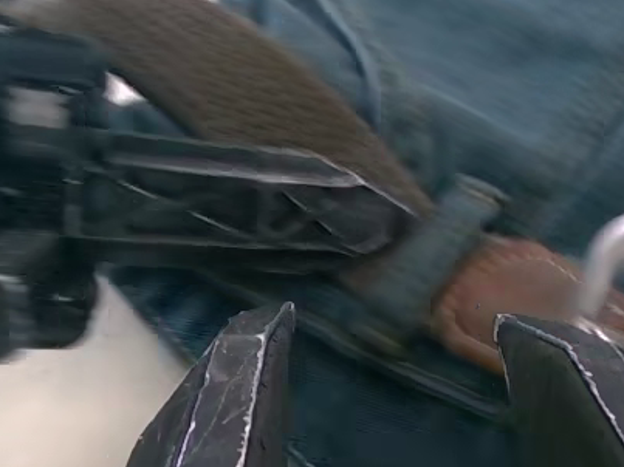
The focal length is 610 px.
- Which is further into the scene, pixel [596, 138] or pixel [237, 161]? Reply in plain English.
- Looking at pixel [596, 138] and pixel [237, 161], the one further back is pixel [596, 138].
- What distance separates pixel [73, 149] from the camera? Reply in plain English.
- From the lens, pixel [73, 149] is about 12.0 centimeters away.
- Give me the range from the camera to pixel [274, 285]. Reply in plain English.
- Judging by eye, pixel [274, 285] is 15.0 centimeters from the camera.
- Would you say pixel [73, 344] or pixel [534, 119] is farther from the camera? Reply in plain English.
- Between pixel [73, 344] and pixel [534, 119], the more distant from the lens is pixel [534, 119].
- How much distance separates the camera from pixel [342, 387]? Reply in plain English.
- Pixel [342, 387] has a depth from the camera of 13.4 centimeters.
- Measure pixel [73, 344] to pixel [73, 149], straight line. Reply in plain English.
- The segment joining pixel [73, 344] and pixel [73, 149] has a length of 3.9 centimeters.
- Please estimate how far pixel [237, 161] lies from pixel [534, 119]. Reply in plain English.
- Pixel [237, 161] and pixel [534, 119] sit about 8.5 centimeters from each other.
